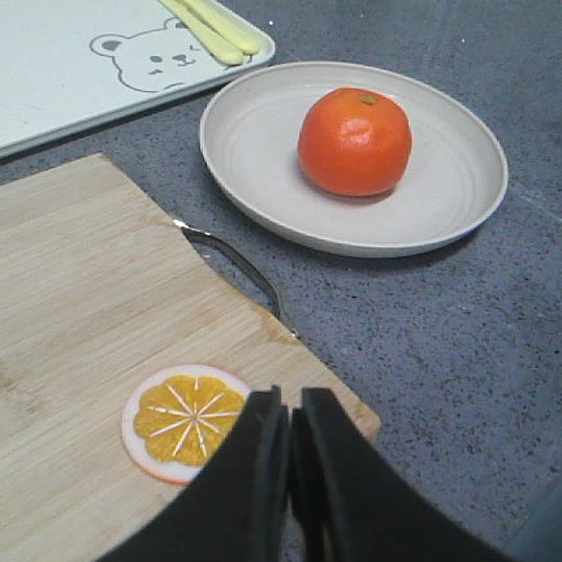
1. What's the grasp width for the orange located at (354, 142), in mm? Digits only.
68
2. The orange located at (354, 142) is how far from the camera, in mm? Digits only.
377
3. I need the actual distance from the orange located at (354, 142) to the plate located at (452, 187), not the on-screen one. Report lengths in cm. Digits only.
9.5
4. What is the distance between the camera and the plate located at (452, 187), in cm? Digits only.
43.6
